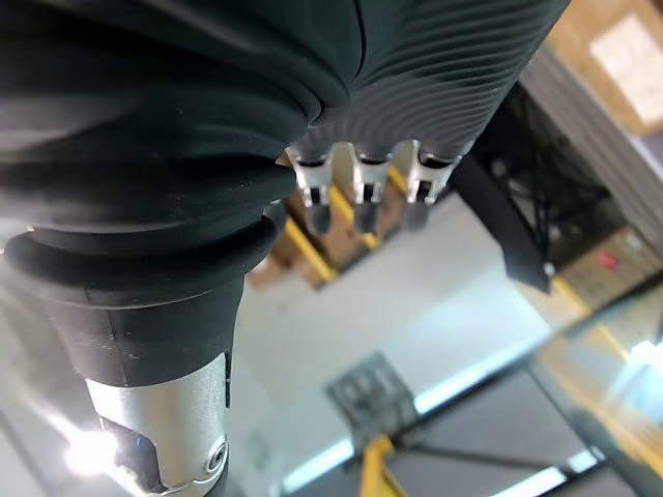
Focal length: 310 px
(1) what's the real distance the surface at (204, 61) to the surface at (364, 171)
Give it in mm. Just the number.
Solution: 102
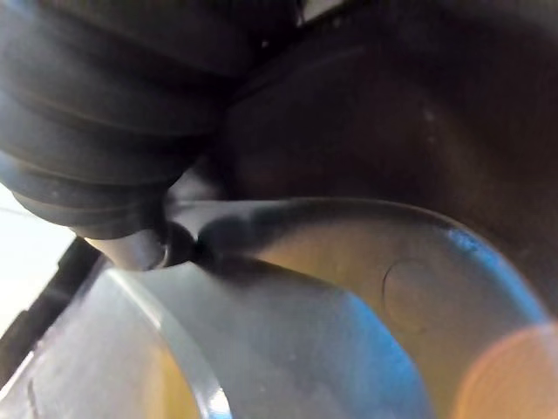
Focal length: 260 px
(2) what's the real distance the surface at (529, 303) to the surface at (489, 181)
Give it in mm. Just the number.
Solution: 30
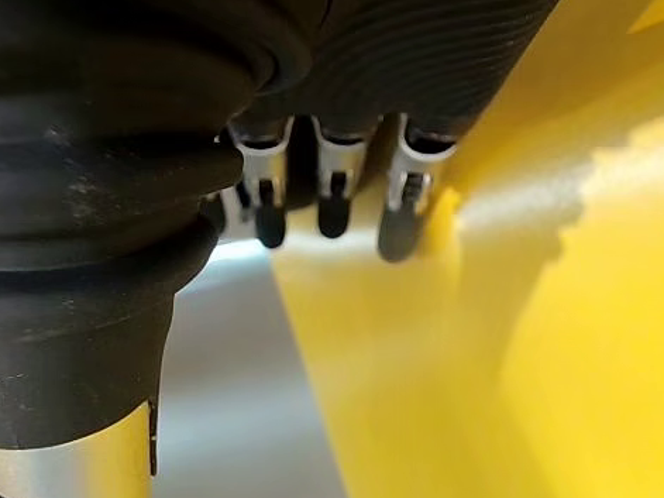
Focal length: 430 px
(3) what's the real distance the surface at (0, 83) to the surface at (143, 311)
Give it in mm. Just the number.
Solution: 33
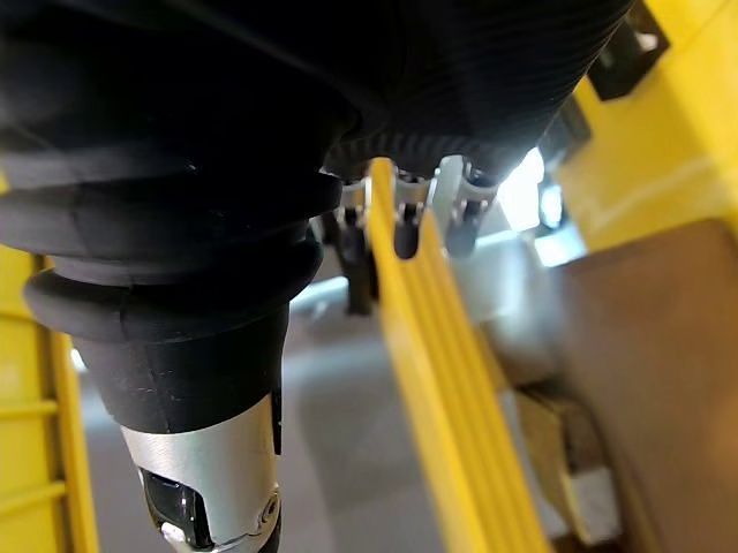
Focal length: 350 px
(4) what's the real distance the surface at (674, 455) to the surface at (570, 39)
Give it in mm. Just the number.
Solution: 559
